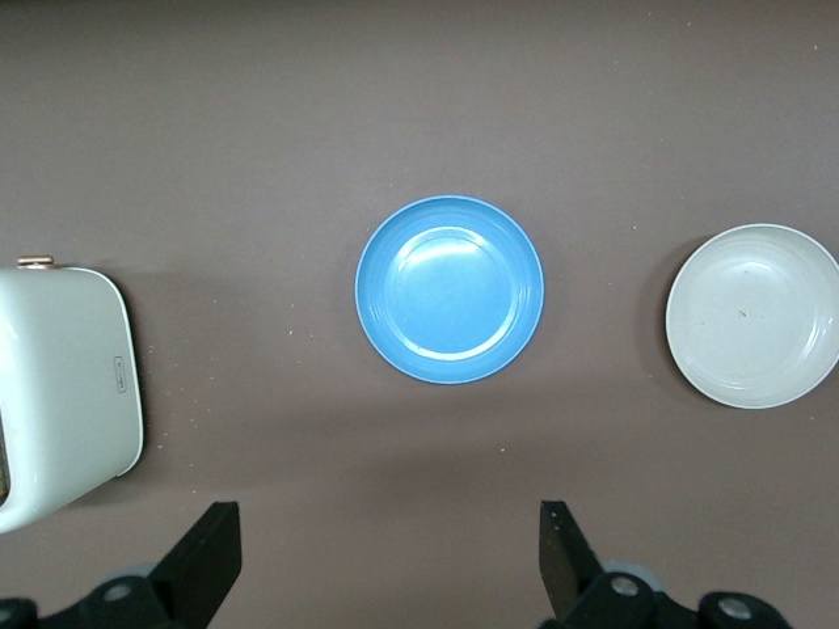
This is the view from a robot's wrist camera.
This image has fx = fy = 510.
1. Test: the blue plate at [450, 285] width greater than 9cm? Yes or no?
yes
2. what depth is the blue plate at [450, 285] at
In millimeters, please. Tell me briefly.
In this image, the depth of the blue plate at [450, 285] is roughly 549mm.
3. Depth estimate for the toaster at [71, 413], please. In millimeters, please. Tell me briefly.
The toaster at [71, 413] has a depth from the camera of 446mm.
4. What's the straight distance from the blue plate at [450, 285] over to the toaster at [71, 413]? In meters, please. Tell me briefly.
The 3D distance between the blue plate at [450, 285] and the toaster at [71, 413] comes to 0.376m.
